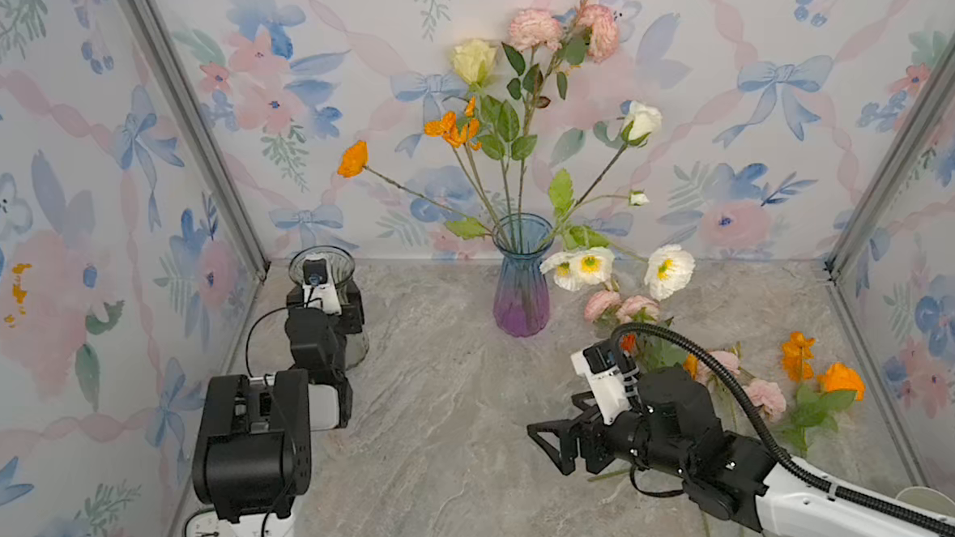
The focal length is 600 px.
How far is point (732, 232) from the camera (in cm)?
122.8
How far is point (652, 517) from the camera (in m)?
0.906
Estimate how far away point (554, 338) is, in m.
1.116
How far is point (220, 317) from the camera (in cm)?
111.8
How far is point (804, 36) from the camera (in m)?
0.914
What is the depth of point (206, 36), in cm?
91.3
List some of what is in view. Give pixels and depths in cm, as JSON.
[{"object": "white rose bud stem", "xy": [641, 121], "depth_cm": 83.1}, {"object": "pink rose stem", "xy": [539, 53], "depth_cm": 91.4}, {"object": "yellow rose stem", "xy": [475, 63], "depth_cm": 89.2}, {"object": "small white flower spray", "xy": [588, 257], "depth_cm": 68.6}, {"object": "blue purple glass vase", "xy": [522, 301], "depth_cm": 108.8}, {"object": "orange poppy green leaves stem", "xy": [832, 388], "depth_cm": 100.5}]
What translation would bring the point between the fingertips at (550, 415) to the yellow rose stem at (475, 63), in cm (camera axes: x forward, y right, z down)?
10.6, -10.5, -50.3
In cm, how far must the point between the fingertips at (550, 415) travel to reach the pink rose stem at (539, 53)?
54.4
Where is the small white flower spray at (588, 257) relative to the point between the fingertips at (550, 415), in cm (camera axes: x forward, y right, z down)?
-10.0, 3.7, -19.4
